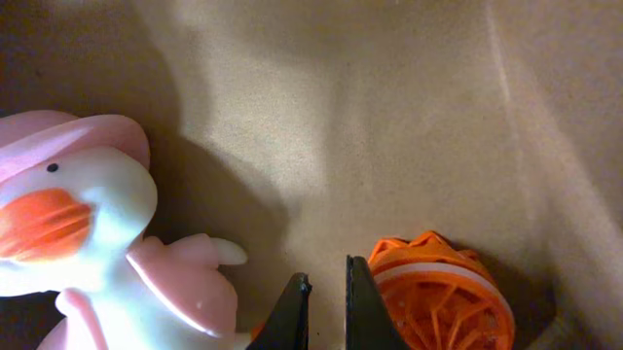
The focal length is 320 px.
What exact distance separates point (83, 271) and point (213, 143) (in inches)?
2.23

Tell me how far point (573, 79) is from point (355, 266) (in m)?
0.082

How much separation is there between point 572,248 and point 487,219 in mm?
31

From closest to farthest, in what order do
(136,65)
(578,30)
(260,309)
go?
1. (578,30)
2. (136,65)
3. (260,309)

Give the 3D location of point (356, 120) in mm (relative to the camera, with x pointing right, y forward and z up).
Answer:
(16, 104, 18)

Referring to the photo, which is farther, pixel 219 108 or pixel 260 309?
pixel 260 309

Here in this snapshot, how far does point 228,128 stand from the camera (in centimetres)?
11.2

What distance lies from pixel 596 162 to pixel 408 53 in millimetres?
67

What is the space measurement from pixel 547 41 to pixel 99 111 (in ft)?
0.480

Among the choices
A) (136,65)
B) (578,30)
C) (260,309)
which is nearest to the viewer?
(578,30)

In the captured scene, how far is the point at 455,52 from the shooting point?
3.63 inches

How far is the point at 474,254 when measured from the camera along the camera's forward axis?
4.40 inches

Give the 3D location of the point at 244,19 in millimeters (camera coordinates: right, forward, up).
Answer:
(-20, 98, 48)

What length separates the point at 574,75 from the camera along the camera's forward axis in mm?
89

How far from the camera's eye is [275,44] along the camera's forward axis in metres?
0.099

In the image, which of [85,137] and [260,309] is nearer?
[85,137]

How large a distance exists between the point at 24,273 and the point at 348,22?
0.392 ft

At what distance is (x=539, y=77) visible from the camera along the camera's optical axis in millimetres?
91

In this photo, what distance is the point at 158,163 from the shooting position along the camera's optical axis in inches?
4.63

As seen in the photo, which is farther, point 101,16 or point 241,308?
point 241,308

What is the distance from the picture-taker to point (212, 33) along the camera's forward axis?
10.1cm

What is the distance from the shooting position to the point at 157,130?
113 mm

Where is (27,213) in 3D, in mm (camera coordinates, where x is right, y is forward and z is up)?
(-78, 87, -11)
